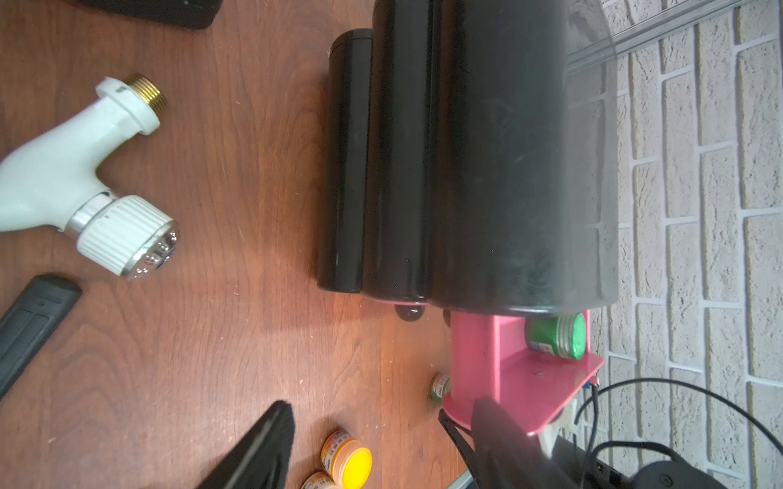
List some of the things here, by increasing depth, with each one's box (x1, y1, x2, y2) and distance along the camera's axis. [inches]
white plastic faucet: [0, 74, 179, 279], 5.3 in
orange paint jar: [321, 429, 372, 489], 8.9 in
green paint jar: [430, 373, 451, 403], 14.0 in

